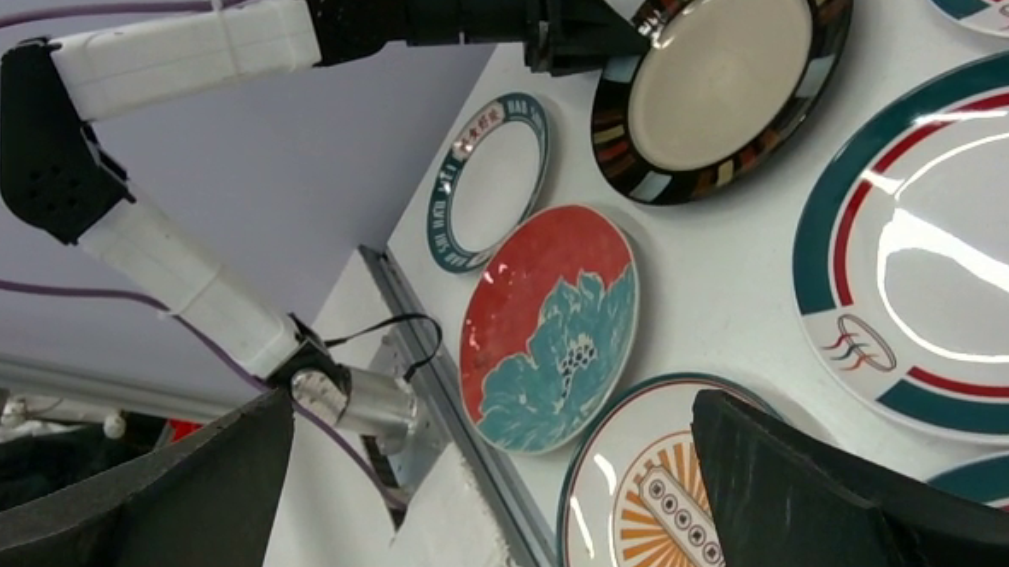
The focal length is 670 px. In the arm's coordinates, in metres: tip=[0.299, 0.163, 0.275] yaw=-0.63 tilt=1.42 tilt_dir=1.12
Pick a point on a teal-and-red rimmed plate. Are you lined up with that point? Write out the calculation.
Teal-and-red rimmed plate: at (917, 233)
Spot straight below the gripper: (954, 529)
Error right in the picture ≈ 0.027 m (measured in the arm's xy plane; from this camera angle, the point appears left of the landing spot)
Error up in the picture ≈ 0.151 m
Picture right, in the arm's axes = (cos(yaw), sin(yaw)) = (cos(-0.63), sin(-0.63)) = (0.808, -0.589)
Picture up, in the arm's axes = (-sin(yaw), cos(yaw)) = (0.589, 0.808)
Move = error right · picture right + error up · picture up = 0.027 · (0.808, -0.589) + 0.151 · (0.589, 0.808) = (0.111, 0.106) m
New position = tip + move = (0.299, 0.163) + (0.111, 0.106) = (0.410, 0.269) m
Distance to move = √(0.111² + 0.106²) = 0.153 m
Lined up (within 0.02 m)? 0.153 ≥ 0.02, so no
